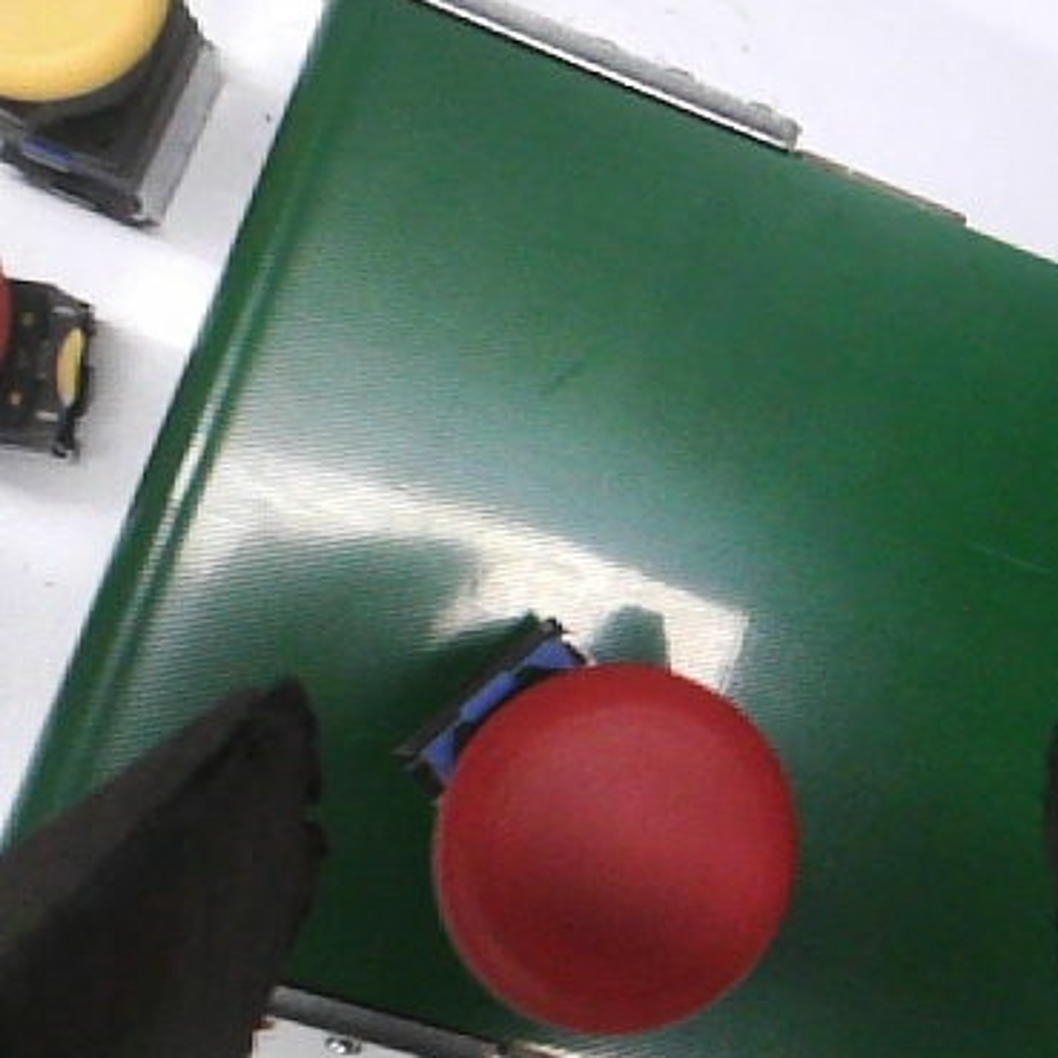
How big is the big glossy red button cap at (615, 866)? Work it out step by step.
Real span ≈ 4.1 cm
Opposite edges: (615, 666), (615, 1033)
Apparent span = 1033 - 666 = 367 px
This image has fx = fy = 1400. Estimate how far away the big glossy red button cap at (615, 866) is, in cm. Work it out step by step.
Distance from the camera = focal length · real span / apparent span = 1400 · 4.1 / 367 = 15.6 cm
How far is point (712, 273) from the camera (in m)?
0.23
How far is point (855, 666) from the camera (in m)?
0.23
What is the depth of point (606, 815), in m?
0.16
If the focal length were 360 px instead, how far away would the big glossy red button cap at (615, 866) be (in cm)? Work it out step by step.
Distance from the camera = focal length · real span / apparent span = 360 · 4.1 / 367 = 4.0 cm
